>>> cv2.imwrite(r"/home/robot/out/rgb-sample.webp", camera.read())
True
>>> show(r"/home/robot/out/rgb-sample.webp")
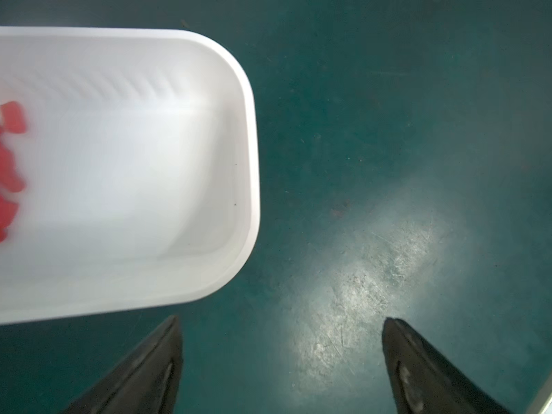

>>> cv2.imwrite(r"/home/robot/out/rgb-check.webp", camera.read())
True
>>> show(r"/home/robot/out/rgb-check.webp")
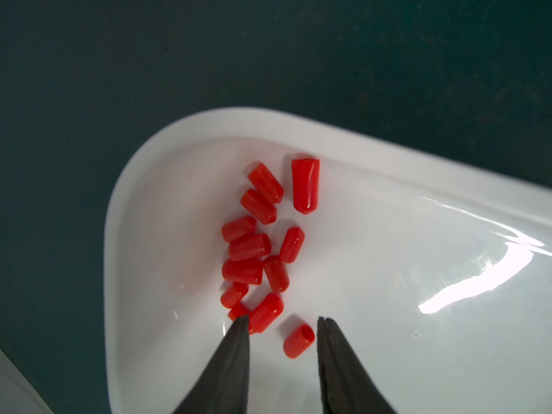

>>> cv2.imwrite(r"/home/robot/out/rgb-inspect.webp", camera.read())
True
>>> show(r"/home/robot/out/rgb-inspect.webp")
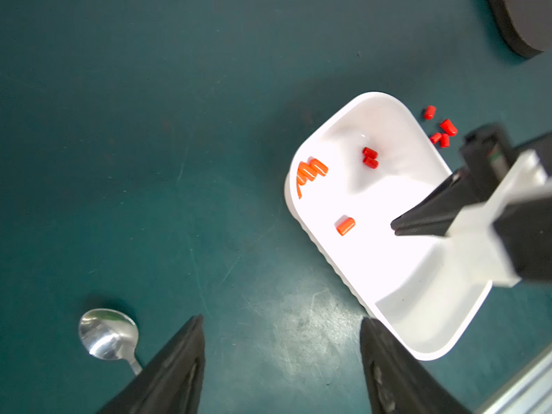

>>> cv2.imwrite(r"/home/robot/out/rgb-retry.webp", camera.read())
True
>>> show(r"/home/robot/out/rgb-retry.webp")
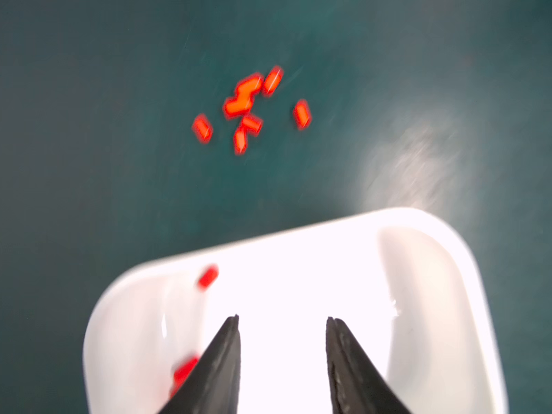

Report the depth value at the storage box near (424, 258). 7.0 inches
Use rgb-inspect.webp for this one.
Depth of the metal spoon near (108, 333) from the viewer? 8.6 inches
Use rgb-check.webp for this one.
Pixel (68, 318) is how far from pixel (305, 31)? 11.0 inches
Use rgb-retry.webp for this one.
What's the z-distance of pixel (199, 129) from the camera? 8.0 inches
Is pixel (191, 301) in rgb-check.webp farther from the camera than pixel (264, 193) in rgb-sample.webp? No
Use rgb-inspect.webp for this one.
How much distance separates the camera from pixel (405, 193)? 11.7 inches
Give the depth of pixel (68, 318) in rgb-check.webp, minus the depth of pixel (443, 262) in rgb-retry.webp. 2.4 inches
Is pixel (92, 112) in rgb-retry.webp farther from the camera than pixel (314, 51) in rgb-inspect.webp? No
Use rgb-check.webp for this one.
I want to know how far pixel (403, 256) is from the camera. 4.2 inches
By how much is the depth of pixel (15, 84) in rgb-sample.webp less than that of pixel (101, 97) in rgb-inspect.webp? 2.2 inches
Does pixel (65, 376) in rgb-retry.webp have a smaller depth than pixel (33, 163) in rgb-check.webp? No
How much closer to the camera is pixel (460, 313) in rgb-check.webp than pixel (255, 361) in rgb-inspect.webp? 5.7 inches
